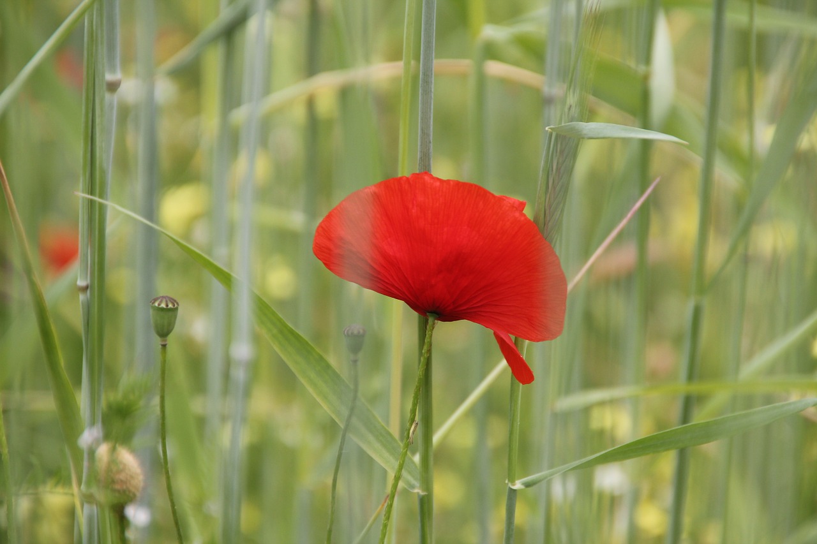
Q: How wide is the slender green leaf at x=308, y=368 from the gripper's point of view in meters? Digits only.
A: 0.010
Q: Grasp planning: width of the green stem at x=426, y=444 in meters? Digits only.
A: 0.004
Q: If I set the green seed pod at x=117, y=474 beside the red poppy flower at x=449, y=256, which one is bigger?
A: red poppy flower
